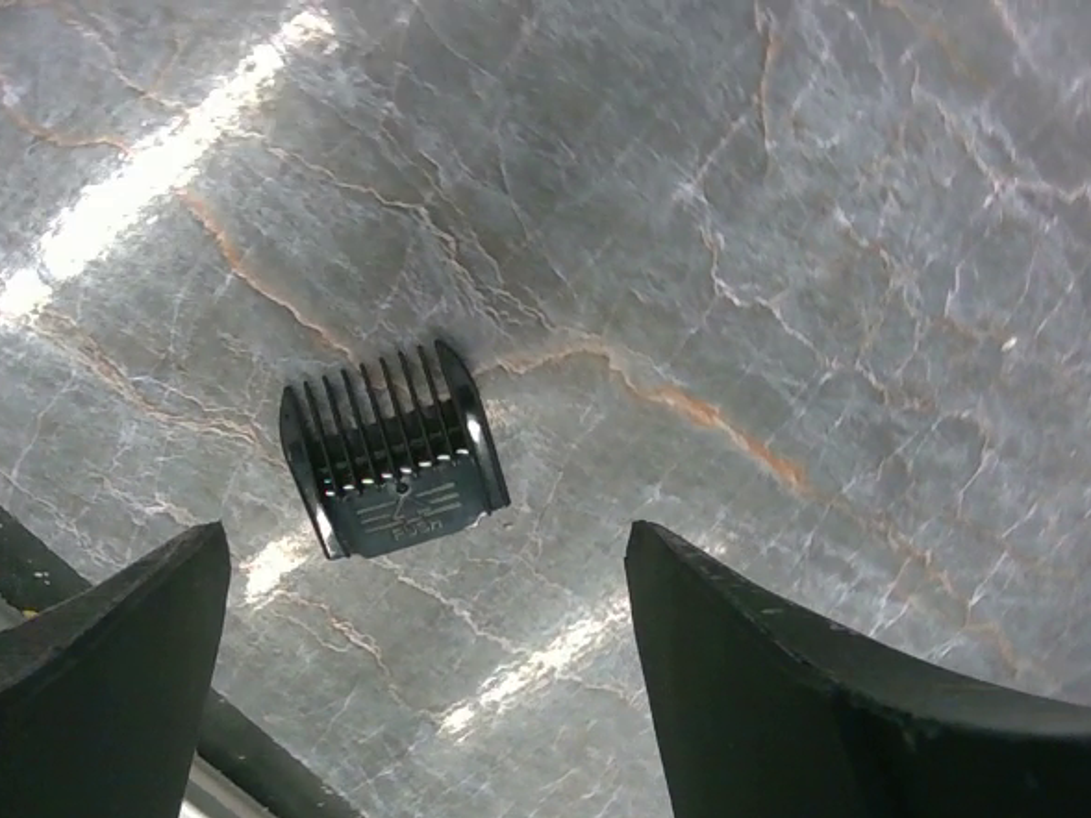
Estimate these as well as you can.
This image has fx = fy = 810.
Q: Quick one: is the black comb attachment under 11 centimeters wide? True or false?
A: True.
